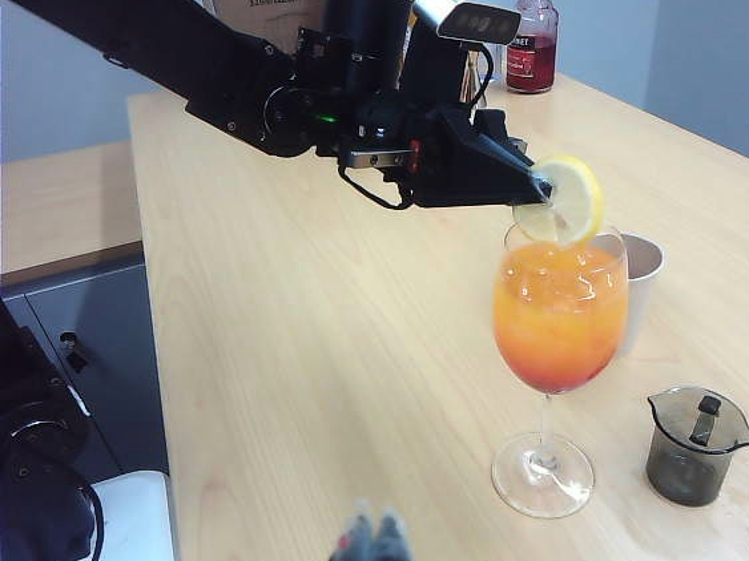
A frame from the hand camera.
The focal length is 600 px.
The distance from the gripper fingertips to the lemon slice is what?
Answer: Roughly 26.5 centimeters
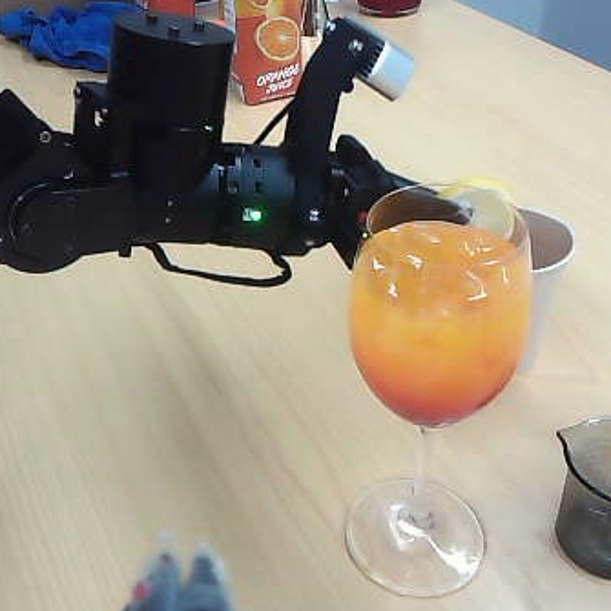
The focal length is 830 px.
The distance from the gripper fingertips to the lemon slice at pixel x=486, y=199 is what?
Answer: Roughly 27.7 centimeters
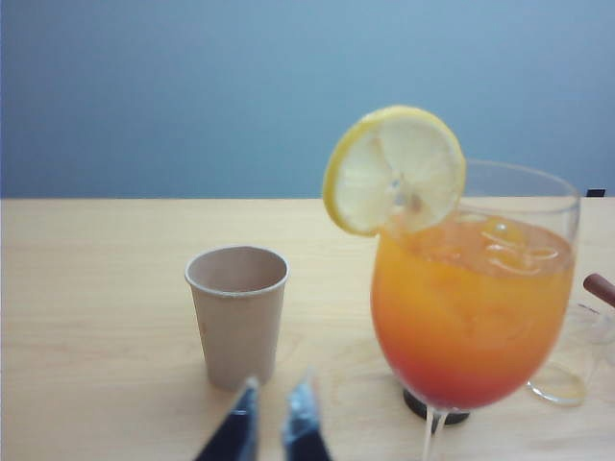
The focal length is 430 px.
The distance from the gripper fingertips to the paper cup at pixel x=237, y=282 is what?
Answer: Roughly 26.6 centimeters
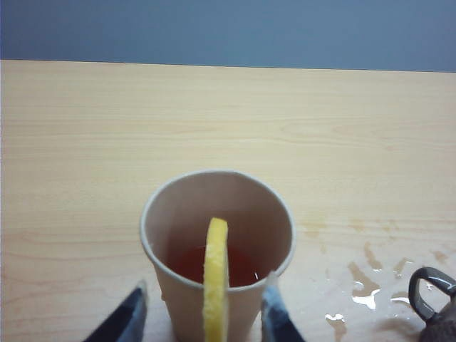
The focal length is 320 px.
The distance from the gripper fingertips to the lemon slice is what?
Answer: Roughly 1.6 centimeters
